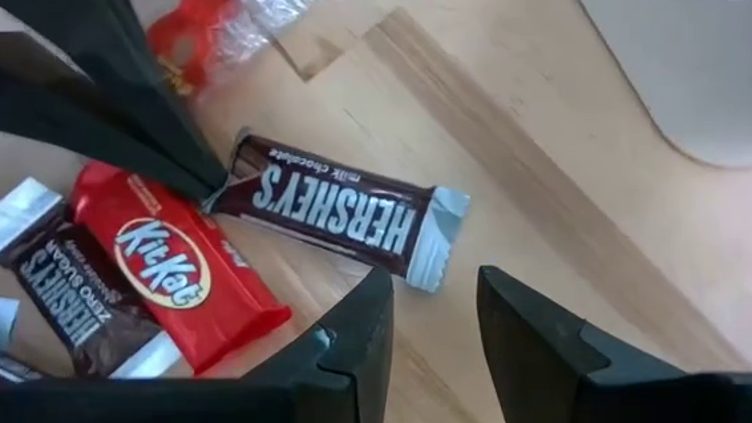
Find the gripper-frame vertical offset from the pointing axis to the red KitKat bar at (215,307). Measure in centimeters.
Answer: 1.7 down
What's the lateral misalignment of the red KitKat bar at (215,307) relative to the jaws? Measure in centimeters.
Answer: 6.8 to the left
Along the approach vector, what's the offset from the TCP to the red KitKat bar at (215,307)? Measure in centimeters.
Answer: 1.8
